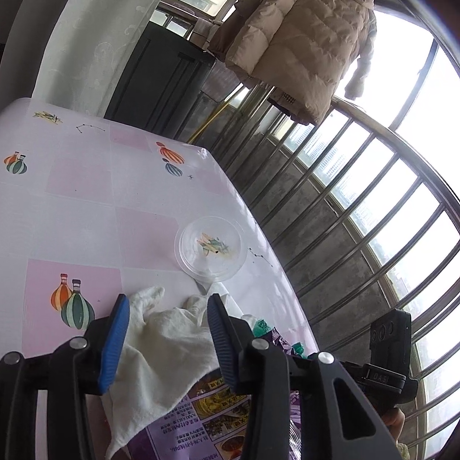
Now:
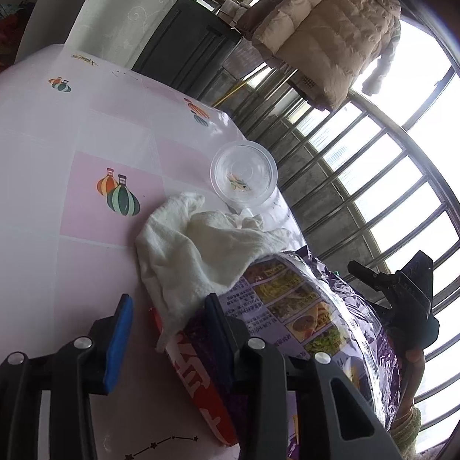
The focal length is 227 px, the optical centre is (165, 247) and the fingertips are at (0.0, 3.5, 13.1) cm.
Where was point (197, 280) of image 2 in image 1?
[137, 407]
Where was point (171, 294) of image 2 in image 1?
[117, 414]
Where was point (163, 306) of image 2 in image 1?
[111, 423]
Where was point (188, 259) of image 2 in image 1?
[134, 379]
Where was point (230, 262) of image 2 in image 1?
[177, 378]
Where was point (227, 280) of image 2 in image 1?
[169, 402]
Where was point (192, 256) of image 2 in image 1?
[138, 375]
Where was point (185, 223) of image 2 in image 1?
[140, 328]
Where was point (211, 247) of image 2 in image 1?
[163, 357]
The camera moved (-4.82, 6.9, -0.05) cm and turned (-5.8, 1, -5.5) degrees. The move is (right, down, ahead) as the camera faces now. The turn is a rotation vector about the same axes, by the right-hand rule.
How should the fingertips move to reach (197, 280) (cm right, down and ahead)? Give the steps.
In image 1: (137, 407)
Lens distortion: too large to triangulate
Estimated depth ≈ 13.1 cm
Right of the camera = (x − centre x) × depth ÷ focal length = (197 − 165) × 13.1 ÷ 227 = 1.8 cm
Down from the camera = (y − centre y) × depth ÷ focal length = (280 − 247) × 13.1 ÷ 227 = 1.9 cm
From the fingertips = (right, down, depth) − fingertips = (1.8, 1.9, 13.1) − (0.0, 3.5, 13.1) = (1.8, -1.6, 0.0) cm
Is that point where the fingertips would close? maybe
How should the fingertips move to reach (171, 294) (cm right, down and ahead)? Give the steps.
In image 1: (117, 414)
Lens distortion: too large to triangulate
Estimated depth ≈ 13.0 cm
Right of the camera = (x − centre x) × depth ÷ focal length = (171 − 165) × 13.0 ÷ 227 = 0.3 cm
Down from the camera = (y − centre y) × depth ÷ focal length = (294 − 247) × 13.0 ÷ 227 = 2.7 cm
From the fingertips = (right, down, depth) − fingertips = (0.3, 2.7, 13.0) − (0.0, 3.5, 13.1) = (0.3, -0.8, -0.1) cm
Is that point where the fingertips would close? yes
